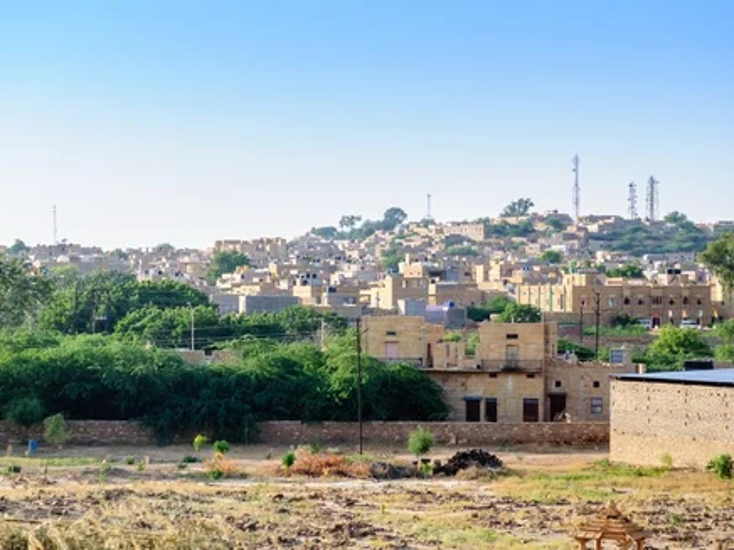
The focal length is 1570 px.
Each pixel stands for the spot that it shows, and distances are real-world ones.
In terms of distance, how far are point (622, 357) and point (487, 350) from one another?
7.19 metres

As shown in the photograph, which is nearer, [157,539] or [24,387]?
[157,539]

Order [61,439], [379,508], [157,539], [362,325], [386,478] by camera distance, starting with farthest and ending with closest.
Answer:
[362,325] > [61,439] > [386,478] > [379,508] > [157,539]

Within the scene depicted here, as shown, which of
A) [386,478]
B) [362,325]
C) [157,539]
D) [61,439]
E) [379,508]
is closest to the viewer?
[157,539]

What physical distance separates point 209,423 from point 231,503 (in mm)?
14755

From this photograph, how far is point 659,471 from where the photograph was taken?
37.8 m

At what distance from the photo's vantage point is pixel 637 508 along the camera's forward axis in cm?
3146

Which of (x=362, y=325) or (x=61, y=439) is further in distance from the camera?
(x=362, y=325)

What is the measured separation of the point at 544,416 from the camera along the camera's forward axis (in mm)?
48599

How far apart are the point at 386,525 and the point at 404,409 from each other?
18.5 m

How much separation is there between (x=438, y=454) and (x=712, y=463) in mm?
8380

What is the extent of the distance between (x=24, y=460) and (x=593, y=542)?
19.2 m

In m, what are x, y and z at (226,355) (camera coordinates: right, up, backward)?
(-4.92, -2.83, -54.81)

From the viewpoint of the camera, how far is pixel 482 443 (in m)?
44.9

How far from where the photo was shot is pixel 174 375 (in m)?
47.7

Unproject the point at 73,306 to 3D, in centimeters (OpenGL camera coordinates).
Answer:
(-1494, -163, -7959)

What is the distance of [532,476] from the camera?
122 feet

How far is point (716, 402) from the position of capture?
37993mm

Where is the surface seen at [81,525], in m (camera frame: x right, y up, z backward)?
(-3.79, -3.34, -20.82)

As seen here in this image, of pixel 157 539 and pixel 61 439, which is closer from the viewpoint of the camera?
pixel 157 539

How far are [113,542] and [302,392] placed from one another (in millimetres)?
27259

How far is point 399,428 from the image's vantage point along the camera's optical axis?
1785 inches

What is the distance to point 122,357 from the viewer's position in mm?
48577
